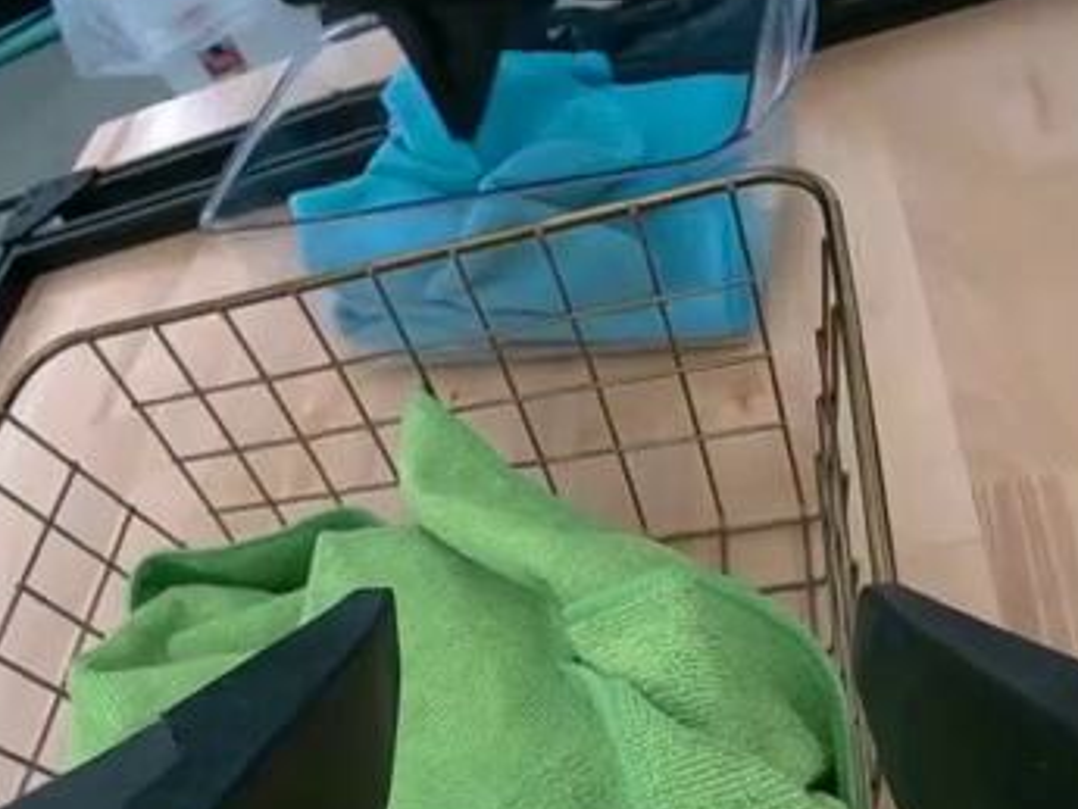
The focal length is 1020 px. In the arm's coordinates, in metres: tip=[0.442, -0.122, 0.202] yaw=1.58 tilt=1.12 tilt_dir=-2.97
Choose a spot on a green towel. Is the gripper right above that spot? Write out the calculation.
Green towel: at (523, 744)
Going straight down, the gripper lands: below the picture
Gap right in the picture ≈ -0.066 m
Gap up in the picture ≈ 0.079 m
Picture right, in the arm's axes = (cos(yaw), sin(yaw)) = (cos(1.58), sin(1.58)) = (-0.009, 1.000)
Picture up, in the arm's axes = (-sin(yaw), cos(yaw)) = (-1.000, -0.009)
Move = gap right × picture right + gap up × picture up = -0.066 × (-0.009, 1.000) + 0.079 × (-1.000, -0.009) = (-0.078, -0.067) m
New position = tip + move = (0.442, -0.122) + (-0.078, -0.067) = (0.364, -0.189) m
Distance to move = √((-0.078)² + (-0.067)²) = 0.103 m
Lined up (within 0.02 m)? 0.103 ≥ 0.02, so no
